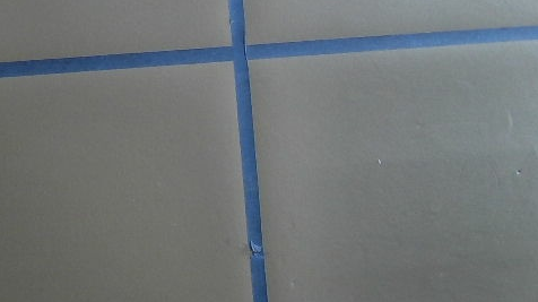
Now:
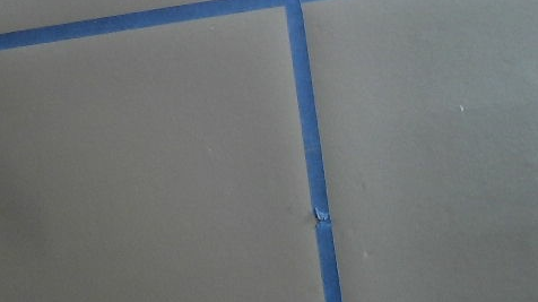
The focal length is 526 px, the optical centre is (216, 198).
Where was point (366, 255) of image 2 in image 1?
[293, 284]
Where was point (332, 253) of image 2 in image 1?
[263, 282]
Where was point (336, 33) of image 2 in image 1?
[276, 88]
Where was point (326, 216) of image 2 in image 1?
[259, 249]
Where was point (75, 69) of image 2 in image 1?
[39, 103]
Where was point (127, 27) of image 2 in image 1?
[90, 68]
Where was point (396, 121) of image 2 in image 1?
[323, 169]
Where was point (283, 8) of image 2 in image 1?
[231, 63]
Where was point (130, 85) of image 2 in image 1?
[90, 121]
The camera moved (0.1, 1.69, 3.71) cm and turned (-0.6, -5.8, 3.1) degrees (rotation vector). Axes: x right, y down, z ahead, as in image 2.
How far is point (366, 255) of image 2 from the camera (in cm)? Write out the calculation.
In image 1: (293, 284)
Lens distortion: small
Without the rotation = (293, 284) rotated by (0.6, 5.8, -3.1) degrees = (353, 274)
Parallax in y = 274 - 255 = 19 px
Pixels from centre = 274 - 198 = 76 px
Depth = (focal length * move down - pixels from centre * move ahead) / parallax = (526 * 1.69 - 76 * 3.71) / 19 = (888.94 - 281.96) / 19 = 606.98 / 19 = 31.9 cm
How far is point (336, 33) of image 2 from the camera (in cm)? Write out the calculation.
In image 1: (276, 88)
Lens distortion: small
Without the rotation = (276, 88) rotated by (0.6, 5.8, -3.1) degrees = (325, 76)
Parallax in y = 76 - 33 = 43 px
Pixels from centre = 76 - 198 = -122 px
Depth = (focal length * move down - pixels from centre * move ahead) / parallax = (526 * 1.69 - (-122) * 3.71) / 43 = (888.94 - (-452.62)) / 43 = 1341.56 / 43 = 31.2 cm
